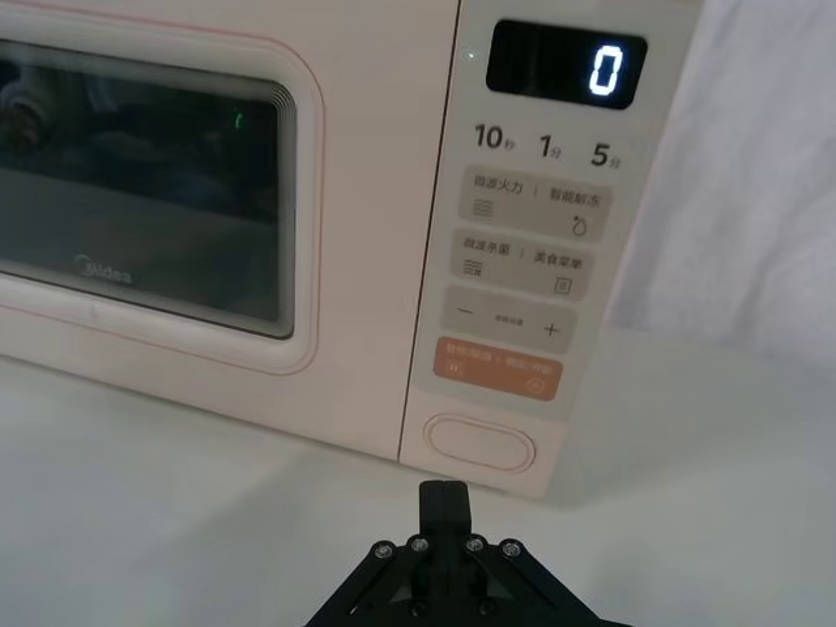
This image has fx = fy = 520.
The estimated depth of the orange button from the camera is 240 mm.
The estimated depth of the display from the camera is 179 mm.
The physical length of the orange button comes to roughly 58 mm.
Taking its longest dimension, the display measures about 52 mm.
